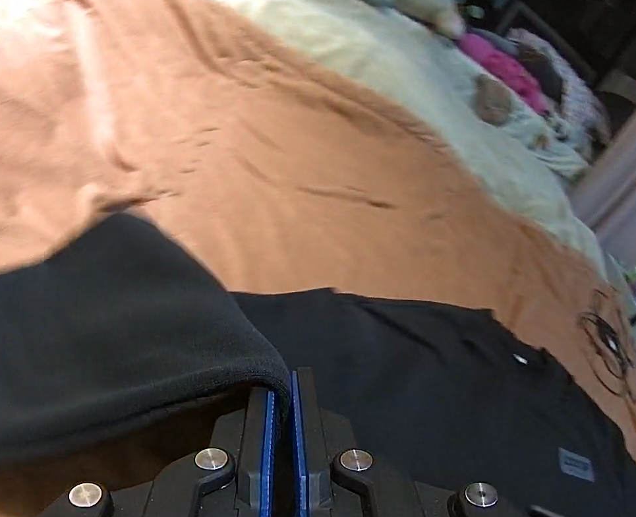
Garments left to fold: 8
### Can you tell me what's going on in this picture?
A gripper with blue-lined fingers is holding part of a black garment that is spread over an orange-brown cloth on a bed, with a pile of fabrics in the background.

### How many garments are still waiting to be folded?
8 garments

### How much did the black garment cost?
Can't tell from the photo

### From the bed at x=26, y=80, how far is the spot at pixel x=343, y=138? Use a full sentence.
Going straight from the bed at x=26, y=80 to the spot at pixel x=343, y=138 covers 18.1 in.

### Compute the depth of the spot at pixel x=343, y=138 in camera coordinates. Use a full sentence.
The spot at pixel x=343, y=138 is at a depth of 24.4 in.

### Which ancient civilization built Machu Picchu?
The Inca

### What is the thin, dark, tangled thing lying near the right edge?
A cable or cord

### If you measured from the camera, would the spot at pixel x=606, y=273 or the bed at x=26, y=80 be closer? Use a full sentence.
Out of the spot at pixel x=606, y=273 and the bed at x=26, y=80, closest to the camera is the bed at x=26, y=80.

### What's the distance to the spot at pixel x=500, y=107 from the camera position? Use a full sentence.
The scene depth at the spot at pixel x=500, y=107 is 50.9 in.

